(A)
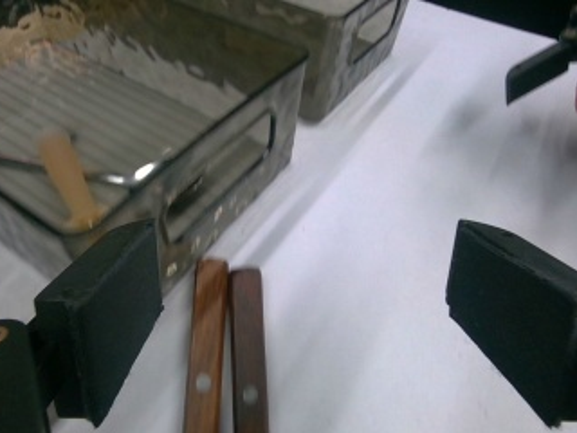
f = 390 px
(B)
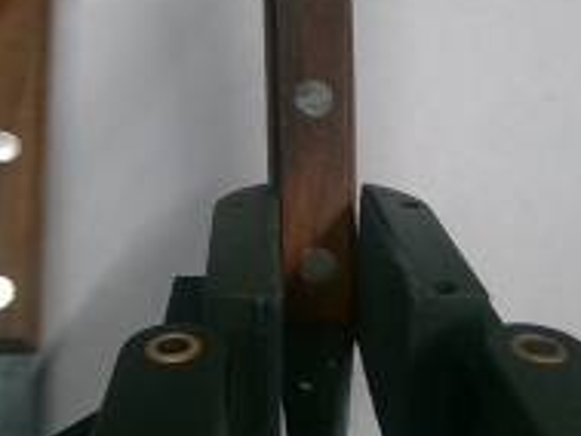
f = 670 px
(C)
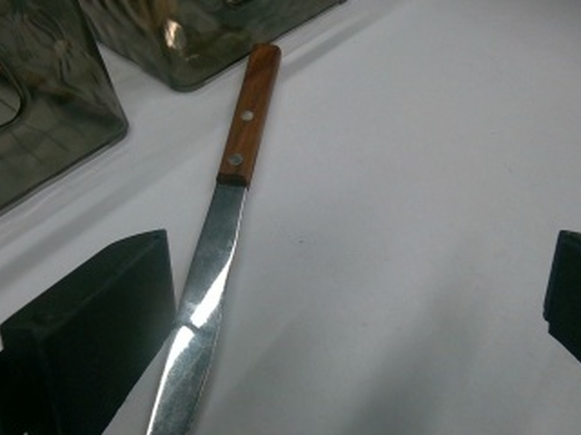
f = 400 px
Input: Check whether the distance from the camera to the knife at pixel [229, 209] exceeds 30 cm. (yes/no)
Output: no
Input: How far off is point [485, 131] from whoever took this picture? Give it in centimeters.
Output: around 19.2 cm
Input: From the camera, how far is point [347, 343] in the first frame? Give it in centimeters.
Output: around 18.8 cm
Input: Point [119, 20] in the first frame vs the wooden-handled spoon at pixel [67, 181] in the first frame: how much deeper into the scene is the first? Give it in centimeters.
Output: around 5.2 cm
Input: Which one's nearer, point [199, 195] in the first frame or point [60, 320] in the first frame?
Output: point [60, 320] in the first frame
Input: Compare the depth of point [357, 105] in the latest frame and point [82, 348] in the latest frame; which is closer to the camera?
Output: point [82, 348] in the latest frame
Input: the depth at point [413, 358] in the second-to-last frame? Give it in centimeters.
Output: around 7.5 cm
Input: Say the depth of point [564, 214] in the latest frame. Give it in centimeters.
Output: around 16.1 cm
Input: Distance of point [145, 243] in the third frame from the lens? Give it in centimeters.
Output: around 8.3 cm
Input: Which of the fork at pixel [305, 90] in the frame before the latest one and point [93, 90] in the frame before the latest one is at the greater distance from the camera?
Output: point [93, 90] in the frame before the latest one
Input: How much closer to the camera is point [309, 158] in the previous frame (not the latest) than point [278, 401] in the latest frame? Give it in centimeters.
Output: 2.9 cm
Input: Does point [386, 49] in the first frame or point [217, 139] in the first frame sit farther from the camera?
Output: point [386, 49] in the first frame
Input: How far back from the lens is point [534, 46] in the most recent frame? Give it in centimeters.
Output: around 24.0 cm
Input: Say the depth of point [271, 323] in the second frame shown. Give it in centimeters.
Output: around 7.6 cm
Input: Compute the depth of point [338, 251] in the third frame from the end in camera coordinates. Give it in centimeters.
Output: around 22.1 cm
